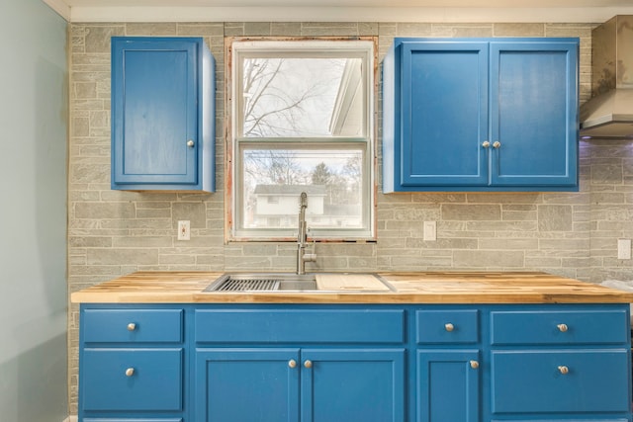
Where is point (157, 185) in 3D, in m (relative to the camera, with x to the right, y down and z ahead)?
(-0.87, -0.14, 2.07)

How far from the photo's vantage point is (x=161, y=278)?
2.12 metres

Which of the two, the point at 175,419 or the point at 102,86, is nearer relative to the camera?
the point at 175,419

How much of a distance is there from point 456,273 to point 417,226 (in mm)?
360

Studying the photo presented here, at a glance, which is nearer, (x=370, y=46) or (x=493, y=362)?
(x=493, y=362)

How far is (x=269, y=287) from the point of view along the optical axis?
214cm

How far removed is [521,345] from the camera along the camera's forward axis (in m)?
1.76

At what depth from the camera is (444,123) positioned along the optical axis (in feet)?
6.70

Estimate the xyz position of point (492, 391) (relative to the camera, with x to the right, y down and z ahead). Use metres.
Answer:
(0.81, 0.84, 1.75)

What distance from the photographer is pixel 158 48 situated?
2037mm

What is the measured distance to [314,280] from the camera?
7.36 ft

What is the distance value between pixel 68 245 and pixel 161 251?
1.86ft

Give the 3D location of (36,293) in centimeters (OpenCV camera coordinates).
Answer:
(-151, 44, 205)

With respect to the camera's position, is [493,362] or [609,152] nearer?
[493,362]

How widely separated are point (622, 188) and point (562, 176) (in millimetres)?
670

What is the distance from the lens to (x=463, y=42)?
204 centimetres

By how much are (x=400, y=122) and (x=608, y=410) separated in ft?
5.56

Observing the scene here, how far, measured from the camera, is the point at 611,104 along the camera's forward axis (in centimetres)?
203

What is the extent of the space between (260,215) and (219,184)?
0.33 m

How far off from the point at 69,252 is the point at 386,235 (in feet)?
6.44

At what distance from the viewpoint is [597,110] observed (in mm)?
2080
